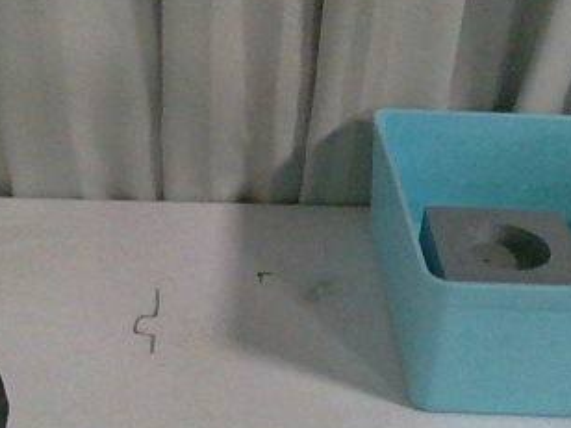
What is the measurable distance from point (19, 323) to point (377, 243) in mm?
276

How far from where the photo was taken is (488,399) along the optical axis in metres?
0.454

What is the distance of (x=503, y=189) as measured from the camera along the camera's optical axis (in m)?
0.636

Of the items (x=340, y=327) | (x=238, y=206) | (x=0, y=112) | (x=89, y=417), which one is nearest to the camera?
(x=89, y=417)

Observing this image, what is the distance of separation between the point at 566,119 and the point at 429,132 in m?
0.108

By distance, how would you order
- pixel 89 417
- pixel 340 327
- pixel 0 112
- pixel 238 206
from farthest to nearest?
pixel 238 206 → pixel 0 112 → pixel 340 327 → pixel 89 417

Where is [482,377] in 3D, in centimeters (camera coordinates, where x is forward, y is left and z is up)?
(44.1, -11.5, -9.5)

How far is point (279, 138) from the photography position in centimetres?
62.6

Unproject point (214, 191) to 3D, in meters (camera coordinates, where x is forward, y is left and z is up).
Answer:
(0.656, 0.064, 0.020)

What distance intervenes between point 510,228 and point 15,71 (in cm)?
38.8

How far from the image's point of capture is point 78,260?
574 millimetres

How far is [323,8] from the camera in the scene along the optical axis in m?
0.564

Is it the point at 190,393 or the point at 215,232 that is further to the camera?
the point at 215,232

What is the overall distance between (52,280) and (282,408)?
0.209 metres

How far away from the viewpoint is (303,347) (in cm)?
50.6

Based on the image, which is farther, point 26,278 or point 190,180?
point 190,180

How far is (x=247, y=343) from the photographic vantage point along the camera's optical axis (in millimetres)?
506

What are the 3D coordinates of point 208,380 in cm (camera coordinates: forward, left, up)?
(47.4, 5.0, -10.8)

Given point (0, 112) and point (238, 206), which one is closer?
point (0, 112)

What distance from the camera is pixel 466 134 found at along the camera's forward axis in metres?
0.609

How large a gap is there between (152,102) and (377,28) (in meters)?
0.189

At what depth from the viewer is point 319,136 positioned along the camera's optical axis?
2.039 ft

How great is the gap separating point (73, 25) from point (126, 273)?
0.194 m
